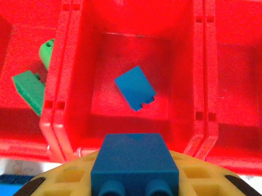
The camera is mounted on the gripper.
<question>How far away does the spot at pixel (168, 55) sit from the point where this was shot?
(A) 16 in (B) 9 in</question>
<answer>B</answer>
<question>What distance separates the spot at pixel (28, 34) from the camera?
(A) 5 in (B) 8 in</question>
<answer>B</answer>
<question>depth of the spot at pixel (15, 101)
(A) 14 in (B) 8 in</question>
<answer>B</answer>
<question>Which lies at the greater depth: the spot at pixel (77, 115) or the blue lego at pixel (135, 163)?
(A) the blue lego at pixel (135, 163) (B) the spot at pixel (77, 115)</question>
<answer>B</answer>
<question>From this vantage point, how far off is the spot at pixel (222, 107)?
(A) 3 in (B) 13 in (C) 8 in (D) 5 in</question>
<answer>C</answer>
